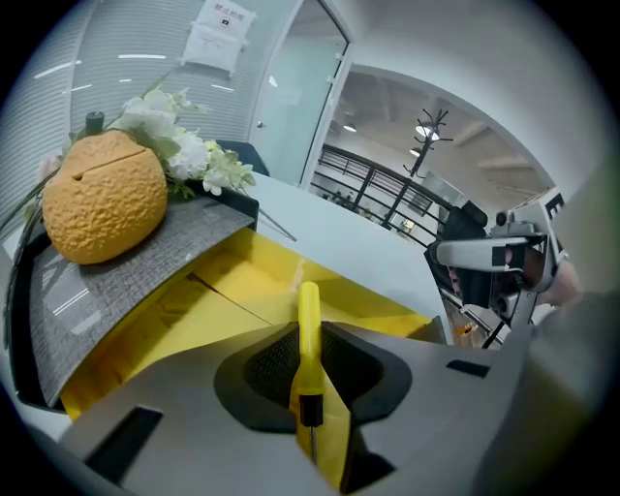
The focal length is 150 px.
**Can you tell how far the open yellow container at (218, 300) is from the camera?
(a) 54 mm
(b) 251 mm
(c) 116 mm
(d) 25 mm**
(c) 116 mm

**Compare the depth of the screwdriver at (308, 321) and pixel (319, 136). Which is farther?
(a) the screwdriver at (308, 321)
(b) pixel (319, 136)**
(b) pixel (319, 136)

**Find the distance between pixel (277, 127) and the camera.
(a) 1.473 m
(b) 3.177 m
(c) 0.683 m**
(a) 1.473 m

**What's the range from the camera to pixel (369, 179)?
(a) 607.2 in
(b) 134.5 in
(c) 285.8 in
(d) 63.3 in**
(d) 63.3 in

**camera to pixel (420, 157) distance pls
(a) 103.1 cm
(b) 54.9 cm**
(a) 103.1 cm

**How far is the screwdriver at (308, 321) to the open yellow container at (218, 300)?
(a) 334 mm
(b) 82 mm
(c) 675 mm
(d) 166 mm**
(b) 82 mm

